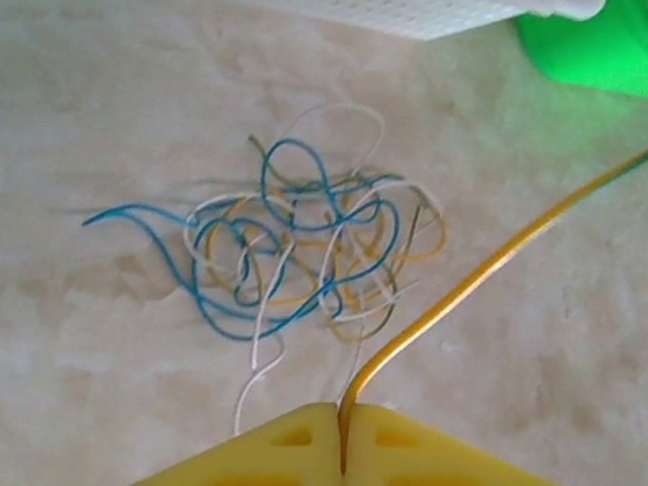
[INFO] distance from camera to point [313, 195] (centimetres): 32
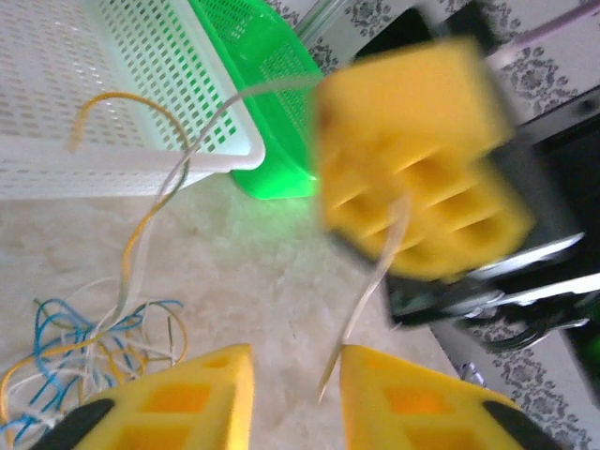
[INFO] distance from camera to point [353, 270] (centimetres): 56
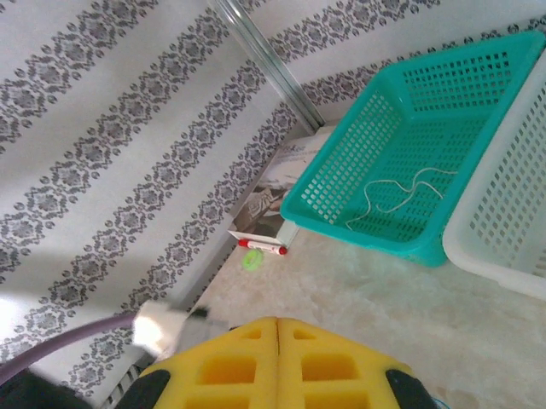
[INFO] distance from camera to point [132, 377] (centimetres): 70
